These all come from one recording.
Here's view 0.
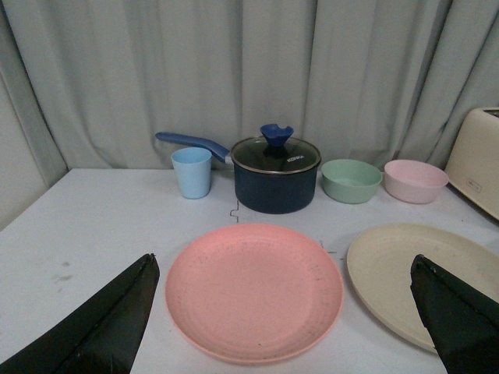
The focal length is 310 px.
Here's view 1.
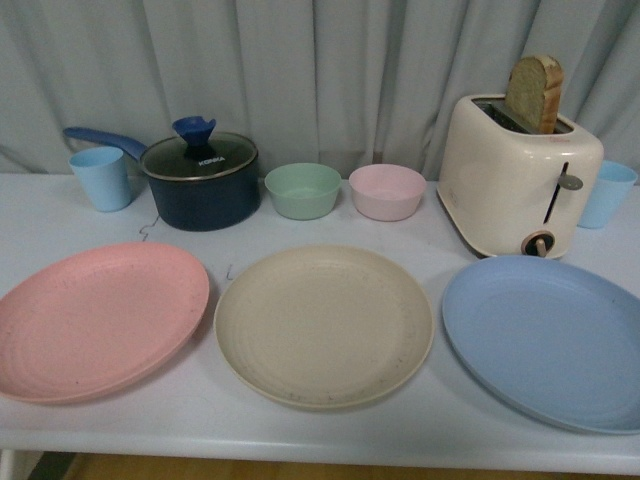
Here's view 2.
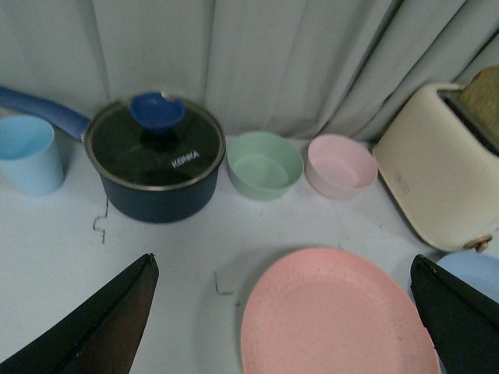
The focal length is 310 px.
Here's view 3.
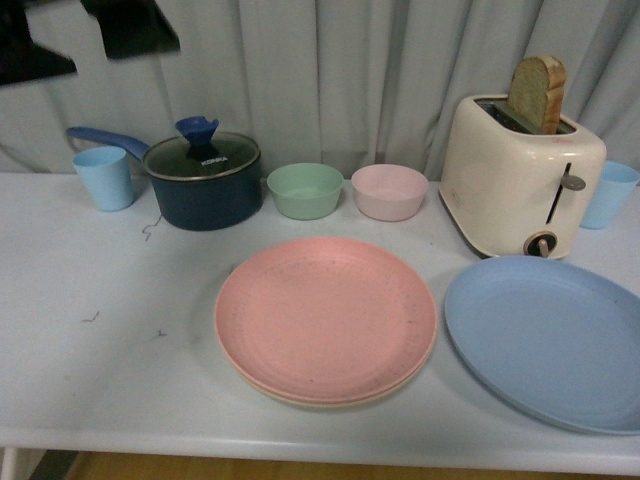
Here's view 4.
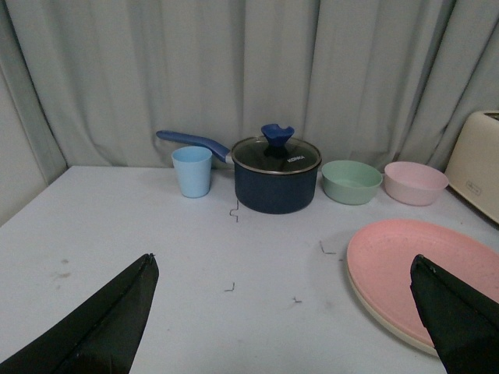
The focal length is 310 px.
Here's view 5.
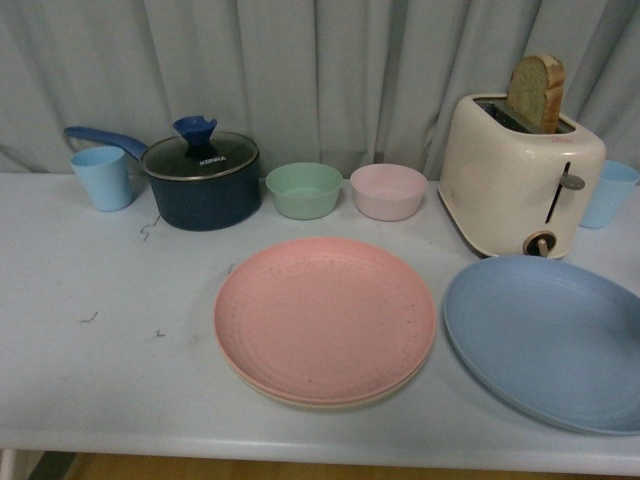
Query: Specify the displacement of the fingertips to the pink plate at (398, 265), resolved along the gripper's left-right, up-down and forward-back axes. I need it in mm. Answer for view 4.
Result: right 208, then down 249, then forward 258
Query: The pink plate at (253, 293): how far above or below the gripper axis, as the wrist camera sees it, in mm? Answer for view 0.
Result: down 259
